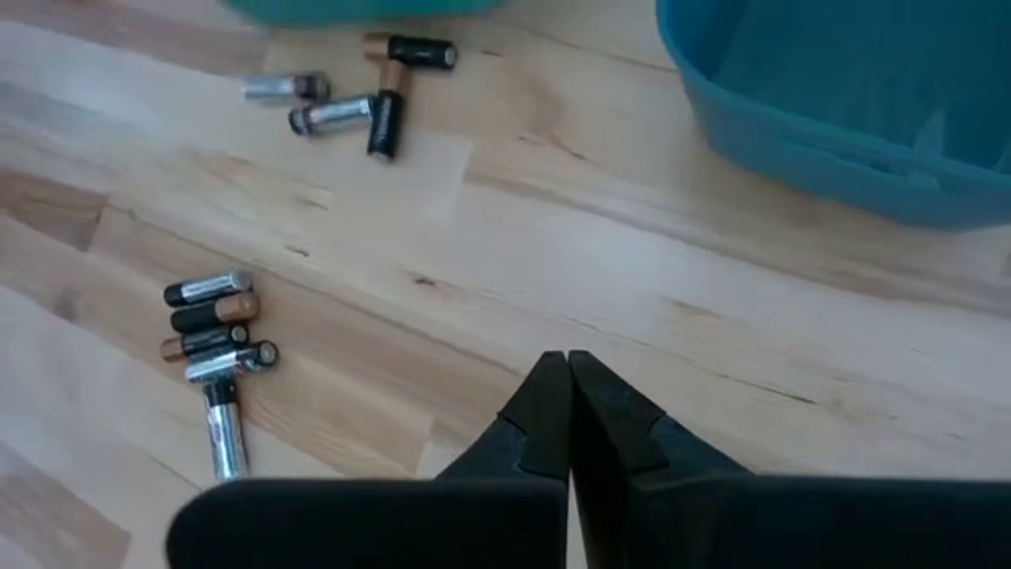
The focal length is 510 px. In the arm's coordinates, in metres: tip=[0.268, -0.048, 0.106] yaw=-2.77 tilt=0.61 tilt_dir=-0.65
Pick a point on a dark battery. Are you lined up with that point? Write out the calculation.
Dark battery: at (237, 308)
Where the gripper would land, going straight down: (630, 373)
Gap right in the image ≈ -0.198 m
Gap up in the image ≈ 0.031 m
Image right, in the arm's axes = (cos(yaw), sin(yaw)) = (cos(-2.77), sin(-2.77)) = (-0.932, -0.363)
Image up, in the arm's axes = (-sin(yaw), cos(yaw)) = (0.363, -0.932)
Move = gap right × image right + gap up × image up = -0.198 × (-0.932, -0.363) + 0.031 × (0.363, -0.932) = (0.196, 0.043) m
Goal = tip + move = (0.268, -0.048) + (0.196, 0.043) = (0.464, -0.005) m
Length of the move = √(0.196² + 0.043²) = 0.201 m
Lined up (within 0.02 m)? 0.201 ≥ 0.02, so no
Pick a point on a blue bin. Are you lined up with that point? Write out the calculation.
Blue bin: at (847, 89)
Where the gripper would land, going straight down: (630, 373)
Gap right in the image ≈ 0.087 m
Gap up in the image ≈ 0.111 m
Image right, in the arm's axes = (cos(yaw), sin(yaw)) = (cos(-2.77), sin(-2.77)) = (-0.932, -0.363)
Image up, in the arm's axes = (-sin(yaw), cos(yaw)) = (0.363, -0.932)
Move = gap right × image right + gap up × image up = 0.087 × (-0.932, -0.363) + 0.111 × (0.363, -0.932) = (-0.041, -0.135) m
Goal = tip + move = (0.268, -0.048) + (-0.041, -0.135) = (0.227, -0.183) m
Length of the move = √((-0.041)² + (-0.135)²) = 0.141 m
Lined up (within 0.02 m)? 0.141 ≥ 0.02, so no
